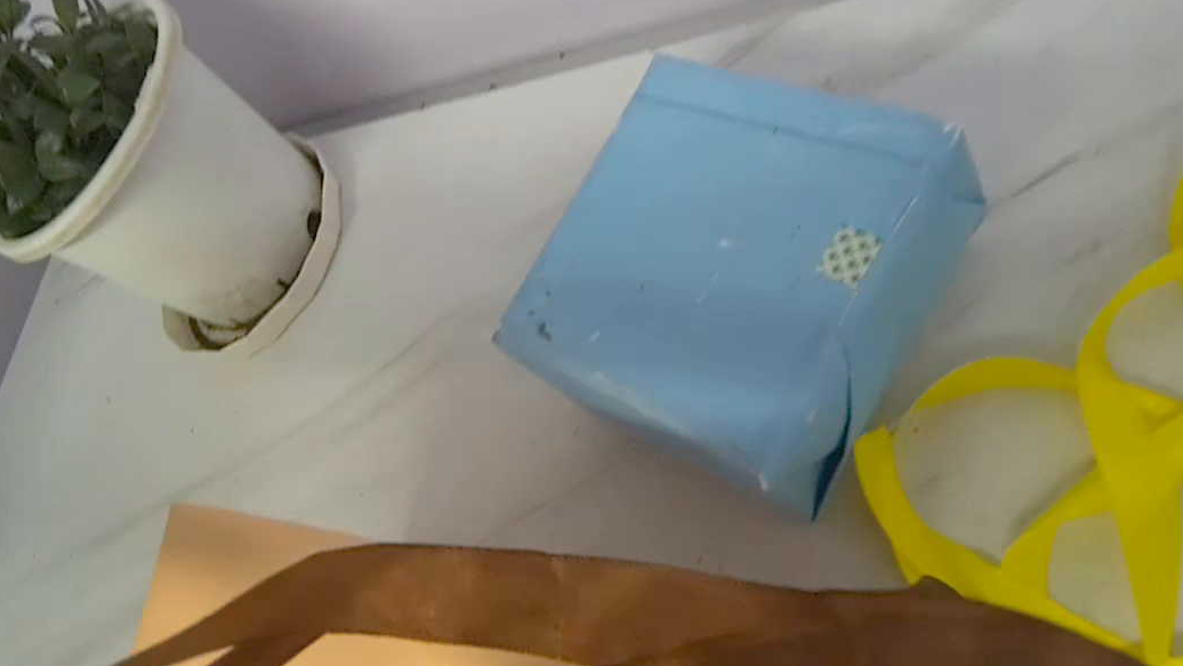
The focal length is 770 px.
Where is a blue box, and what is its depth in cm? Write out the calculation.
Location: (726, 296)
Opposite edges: (649, 434), (839, 97)
Size in the image = √((839 − 649)² + (434 − 97)²) = 387 px
Actual size ≈ 13.4 cm
Depth = focal length × actual size / size in the image = 770 × 13.4 / 387 = 26.7 cm
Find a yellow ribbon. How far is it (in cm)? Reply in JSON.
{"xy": [1160, 439], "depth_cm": 25.0}
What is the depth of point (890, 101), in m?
0.360
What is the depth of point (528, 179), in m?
0.457
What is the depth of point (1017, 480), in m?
0.281
